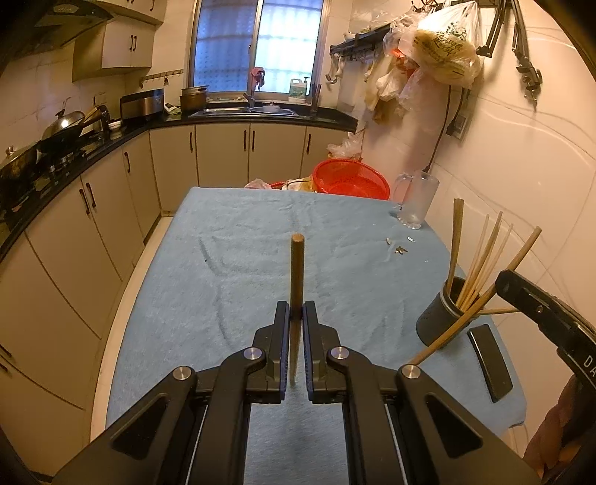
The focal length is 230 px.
the spot at (403, 102) further from lens than the red colander at (350, 179)
True or false?
False
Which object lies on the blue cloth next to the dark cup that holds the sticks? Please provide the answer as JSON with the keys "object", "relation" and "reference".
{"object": "black smartphone", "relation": "next to", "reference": "dark cup"}
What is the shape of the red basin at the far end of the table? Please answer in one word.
Round
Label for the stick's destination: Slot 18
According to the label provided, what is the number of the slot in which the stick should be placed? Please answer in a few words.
Slot 18
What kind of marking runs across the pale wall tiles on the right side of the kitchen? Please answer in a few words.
Thin, vein-like lines
Given the brown chopstick at (297, 276) and the spot at (360, 108), return the one closer to the camera.
The brown chopstick at (297, 276)
